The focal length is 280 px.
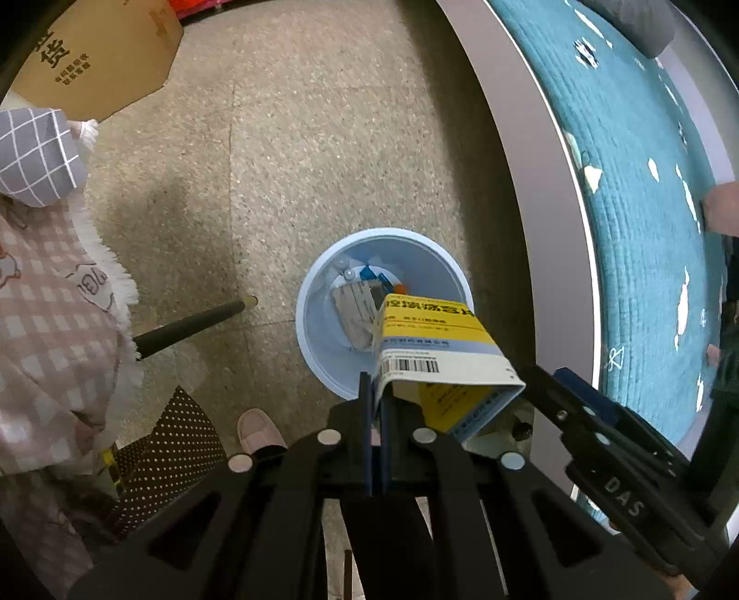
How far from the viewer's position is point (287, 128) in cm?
57.9

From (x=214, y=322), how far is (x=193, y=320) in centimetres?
5.6

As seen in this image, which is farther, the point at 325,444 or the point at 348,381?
the point at 348,381

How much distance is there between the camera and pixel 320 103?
0.58 m

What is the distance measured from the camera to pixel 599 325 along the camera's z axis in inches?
10.47

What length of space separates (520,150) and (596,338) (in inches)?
11.38

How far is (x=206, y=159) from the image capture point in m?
0.56

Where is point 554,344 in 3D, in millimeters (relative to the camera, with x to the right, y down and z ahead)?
(266, 52, 350)

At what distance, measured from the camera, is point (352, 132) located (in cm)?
60.2

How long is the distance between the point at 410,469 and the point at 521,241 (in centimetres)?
75.3

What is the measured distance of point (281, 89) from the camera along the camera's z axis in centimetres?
56.6

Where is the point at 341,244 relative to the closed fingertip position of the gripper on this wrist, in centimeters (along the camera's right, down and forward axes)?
(-3.9, -11.8, 22.7)

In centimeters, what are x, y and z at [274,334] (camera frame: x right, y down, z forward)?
(-21.7, 5.7, 60.8)

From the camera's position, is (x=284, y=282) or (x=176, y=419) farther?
(x=284, y=282)

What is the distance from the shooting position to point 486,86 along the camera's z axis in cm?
35.2

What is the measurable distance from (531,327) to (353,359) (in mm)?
497

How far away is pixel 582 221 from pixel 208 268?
0.71 meters

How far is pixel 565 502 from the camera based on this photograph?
0.05m

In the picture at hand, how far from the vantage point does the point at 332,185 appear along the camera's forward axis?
605mm

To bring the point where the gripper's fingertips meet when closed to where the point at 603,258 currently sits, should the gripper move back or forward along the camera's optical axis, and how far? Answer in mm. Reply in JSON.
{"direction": "forward", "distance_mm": 119}

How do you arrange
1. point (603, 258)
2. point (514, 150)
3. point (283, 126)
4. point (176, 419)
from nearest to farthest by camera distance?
point (603, 258) → point (176, 419) → point (514, 150) → point (283, 126)

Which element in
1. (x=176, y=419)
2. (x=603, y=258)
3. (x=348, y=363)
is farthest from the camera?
(x=348, y=363)

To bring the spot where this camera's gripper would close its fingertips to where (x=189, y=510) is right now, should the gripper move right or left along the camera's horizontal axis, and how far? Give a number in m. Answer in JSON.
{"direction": "left", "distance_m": 0.044}

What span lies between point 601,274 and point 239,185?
712 millimetres

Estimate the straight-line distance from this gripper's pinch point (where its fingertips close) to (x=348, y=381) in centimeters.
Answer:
28.6

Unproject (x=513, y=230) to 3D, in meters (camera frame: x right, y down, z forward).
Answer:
(0.377, -0.208, 0.666)
